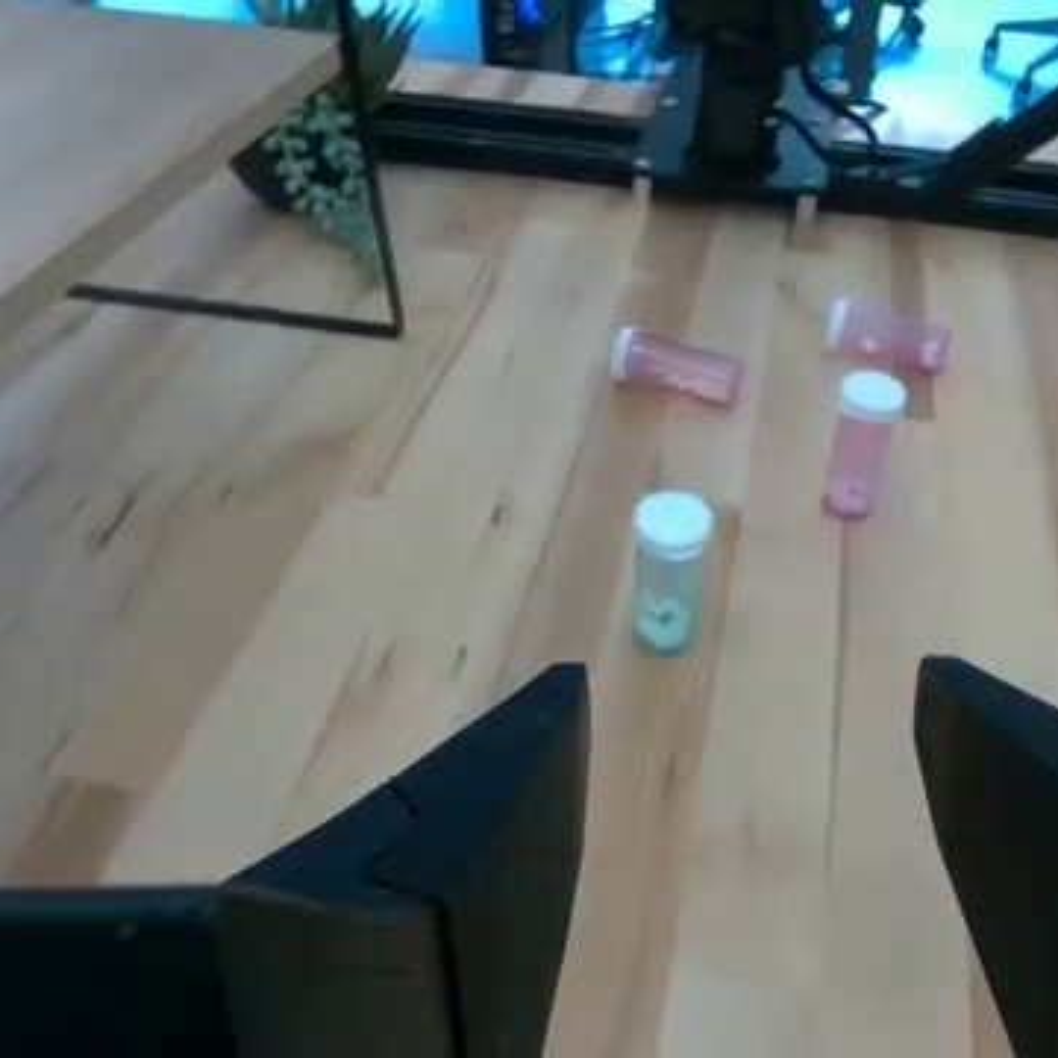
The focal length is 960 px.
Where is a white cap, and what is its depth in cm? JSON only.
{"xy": [671, 512], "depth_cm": 32.5}
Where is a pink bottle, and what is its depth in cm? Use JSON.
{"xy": [874, 395], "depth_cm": 37.9}
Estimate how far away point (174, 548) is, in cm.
38.6
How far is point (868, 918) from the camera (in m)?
0.29
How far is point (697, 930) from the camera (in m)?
0.29
